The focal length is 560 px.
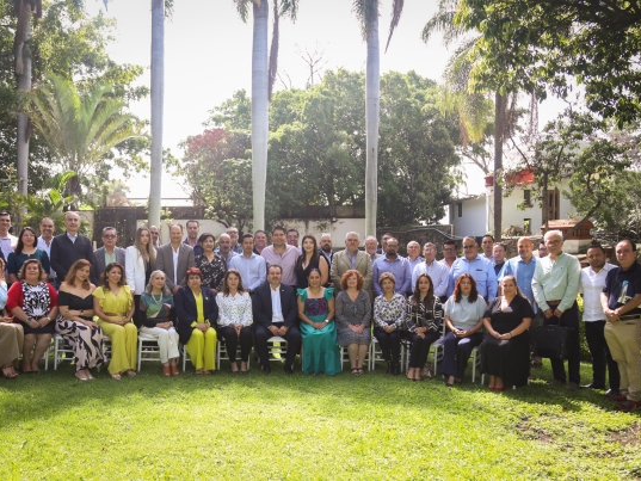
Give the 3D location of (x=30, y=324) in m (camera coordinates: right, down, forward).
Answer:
(-3.52, 1.01, 6.80)

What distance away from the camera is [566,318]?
6.83 metres

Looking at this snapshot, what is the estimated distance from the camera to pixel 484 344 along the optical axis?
6.80 metres

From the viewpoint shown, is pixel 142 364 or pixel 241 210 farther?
pixel 241 210

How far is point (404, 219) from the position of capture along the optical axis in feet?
86.9

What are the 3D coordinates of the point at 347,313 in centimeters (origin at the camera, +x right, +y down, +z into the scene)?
(37, 99, 767)

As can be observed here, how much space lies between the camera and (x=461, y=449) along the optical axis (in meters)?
4.65

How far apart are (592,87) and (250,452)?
6486 mm

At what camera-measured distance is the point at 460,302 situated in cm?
730

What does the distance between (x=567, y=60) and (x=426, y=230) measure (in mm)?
17887

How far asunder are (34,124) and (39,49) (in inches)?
90.2

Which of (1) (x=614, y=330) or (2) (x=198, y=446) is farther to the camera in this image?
(1) (x=614, y=330)

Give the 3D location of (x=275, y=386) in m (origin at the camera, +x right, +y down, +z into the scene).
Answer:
(-0.54, 1.74, 6.70)

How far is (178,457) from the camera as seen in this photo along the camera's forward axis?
4371 mm

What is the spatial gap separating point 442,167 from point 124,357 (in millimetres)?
21507

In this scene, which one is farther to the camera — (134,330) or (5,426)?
(134,330)

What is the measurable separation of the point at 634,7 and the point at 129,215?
20.5 meters

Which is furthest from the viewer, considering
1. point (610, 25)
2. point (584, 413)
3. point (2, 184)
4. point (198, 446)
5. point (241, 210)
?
point (241, 210)

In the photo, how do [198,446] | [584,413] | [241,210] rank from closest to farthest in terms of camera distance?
[198,446] → [584,413] → [241,210]

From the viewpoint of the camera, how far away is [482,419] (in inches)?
216

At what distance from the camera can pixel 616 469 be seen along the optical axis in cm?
431

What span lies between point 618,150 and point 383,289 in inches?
493

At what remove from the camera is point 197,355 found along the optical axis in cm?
723
